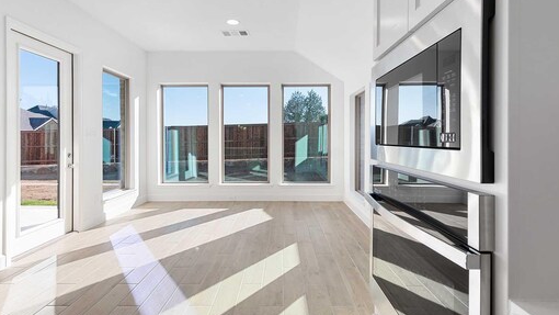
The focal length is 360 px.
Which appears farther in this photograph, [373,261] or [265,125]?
[265,125]

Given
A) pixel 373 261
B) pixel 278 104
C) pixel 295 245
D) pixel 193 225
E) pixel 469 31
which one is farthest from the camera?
pixel 278 104

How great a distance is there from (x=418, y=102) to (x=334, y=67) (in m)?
5.17

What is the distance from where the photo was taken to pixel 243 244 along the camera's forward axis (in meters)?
4.05

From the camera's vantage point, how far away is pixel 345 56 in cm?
500

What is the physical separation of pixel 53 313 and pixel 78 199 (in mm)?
2385

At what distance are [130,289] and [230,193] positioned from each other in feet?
13.0

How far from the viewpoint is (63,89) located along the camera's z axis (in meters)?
4.35

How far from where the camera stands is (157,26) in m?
5.25

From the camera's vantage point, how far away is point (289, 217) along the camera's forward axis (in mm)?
5394

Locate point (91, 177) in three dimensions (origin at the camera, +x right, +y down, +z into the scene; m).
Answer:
(-2.50, 0.26, 4.84)

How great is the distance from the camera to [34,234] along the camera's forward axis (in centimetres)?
387

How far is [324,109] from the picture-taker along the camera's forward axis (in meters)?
6.85

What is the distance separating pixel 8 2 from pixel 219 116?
3.81 meters

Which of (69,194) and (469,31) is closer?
(469,31)

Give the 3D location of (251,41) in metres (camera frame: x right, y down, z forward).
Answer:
(-0.46, -1.93, 5.99)

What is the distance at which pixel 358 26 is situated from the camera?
3.84 m

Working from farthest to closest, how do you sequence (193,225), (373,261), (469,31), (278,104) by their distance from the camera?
1. (278,104)
2. (193,225)
3. (373,261)
4. (469,31)

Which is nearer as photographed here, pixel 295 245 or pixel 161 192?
pixel 295 245

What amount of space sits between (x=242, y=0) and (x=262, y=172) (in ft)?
11.2

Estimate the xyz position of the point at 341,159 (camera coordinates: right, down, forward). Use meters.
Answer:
(1.14, 0.04, 6.75)

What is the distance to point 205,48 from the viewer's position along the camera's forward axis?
6.47 meters

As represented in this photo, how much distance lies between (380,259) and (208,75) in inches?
235
